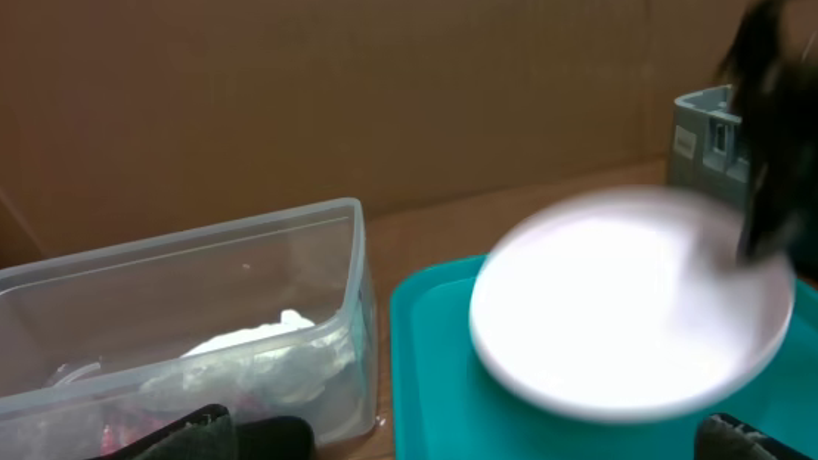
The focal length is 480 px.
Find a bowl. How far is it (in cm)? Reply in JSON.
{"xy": [629, 326], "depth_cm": 31.8}
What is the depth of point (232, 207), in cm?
59.8
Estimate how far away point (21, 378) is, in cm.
39.1
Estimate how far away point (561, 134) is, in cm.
59.7
